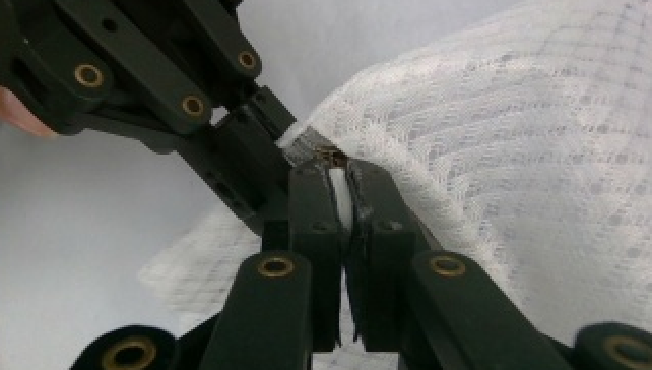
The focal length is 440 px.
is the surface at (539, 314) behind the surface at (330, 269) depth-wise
yes
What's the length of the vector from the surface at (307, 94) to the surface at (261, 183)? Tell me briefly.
6.6 centimetres
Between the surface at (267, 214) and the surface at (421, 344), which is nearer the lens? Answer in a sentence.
The surface at (421, 344) is in front.
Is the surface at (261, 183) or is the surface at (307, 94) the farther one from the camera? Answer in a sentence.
I'd go with the surface at (307, 94).
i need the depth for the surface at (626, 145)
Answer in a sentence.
The surface at (626, 145) sits about 12.4 centimetres away.
